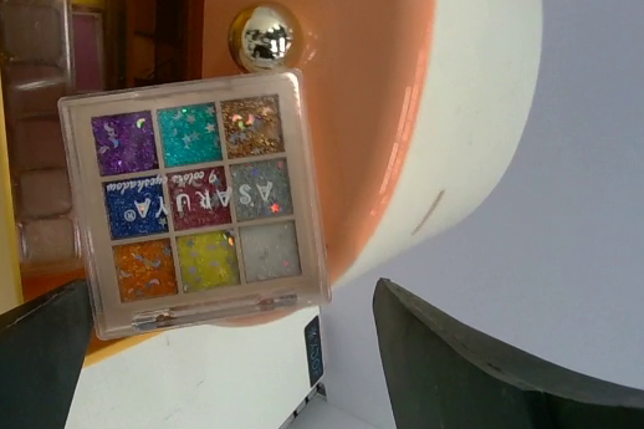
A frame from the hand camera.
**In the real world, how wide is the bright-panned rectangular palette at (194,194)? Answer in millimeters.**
68 mm

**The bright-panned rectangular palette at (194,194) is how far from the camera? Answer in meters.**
0.141 m

